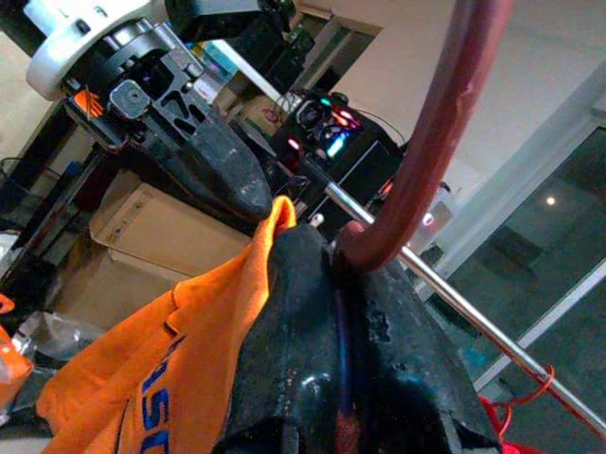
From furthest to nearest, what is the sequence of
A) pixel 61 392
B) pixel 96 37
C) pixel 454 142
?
pixel 61 392 > pixel 96 37 > pixel 454 142

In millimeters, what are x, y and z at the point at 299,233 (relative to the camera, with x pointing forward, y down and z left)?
(85, 3, 1)

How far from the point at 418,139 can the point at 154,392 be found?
0.751 feet

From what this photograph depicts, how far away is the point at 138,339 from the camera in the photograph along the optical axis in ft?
1.098

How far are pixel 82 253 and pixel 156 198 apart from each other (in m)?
0.263

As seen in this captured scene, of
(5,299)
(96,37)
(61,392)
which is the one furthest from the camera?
(5,299)

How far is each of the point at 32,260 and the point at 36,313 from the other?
12.8 centimetres

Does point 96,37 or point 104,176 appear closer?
point 96,37

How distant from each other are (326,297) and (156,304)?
29.9 centimetres

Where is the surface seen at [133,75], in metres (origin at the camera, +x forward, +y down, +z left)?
(0.167, -0.063, 0.074)

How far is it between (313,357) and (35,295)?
46.80 inches

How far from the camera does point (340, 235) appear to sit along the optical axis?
7.7 centimetres

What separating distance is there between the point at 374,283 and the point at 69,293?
111.0 cm

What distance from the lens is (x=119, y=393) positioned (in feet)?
1.000

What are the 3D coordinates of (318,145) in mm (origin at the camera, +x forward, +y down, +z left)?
(1297, -254, -49)

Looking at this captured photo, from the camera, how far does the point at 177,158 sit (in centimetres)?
17.3

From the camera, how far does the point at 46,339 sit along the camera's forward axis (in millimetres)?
900

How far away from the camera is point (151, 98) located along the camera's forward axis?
0.165 meters

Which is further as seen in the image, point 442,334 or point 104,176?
point 104,176

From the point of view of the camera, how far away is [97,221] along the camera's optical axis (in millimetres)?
922

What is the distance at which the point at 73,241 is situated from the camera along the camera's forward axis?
1.023m

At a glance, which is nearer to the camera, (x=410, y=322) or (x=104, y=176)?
(x=410, y=322)

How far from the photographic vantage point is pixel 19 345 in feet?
2.960
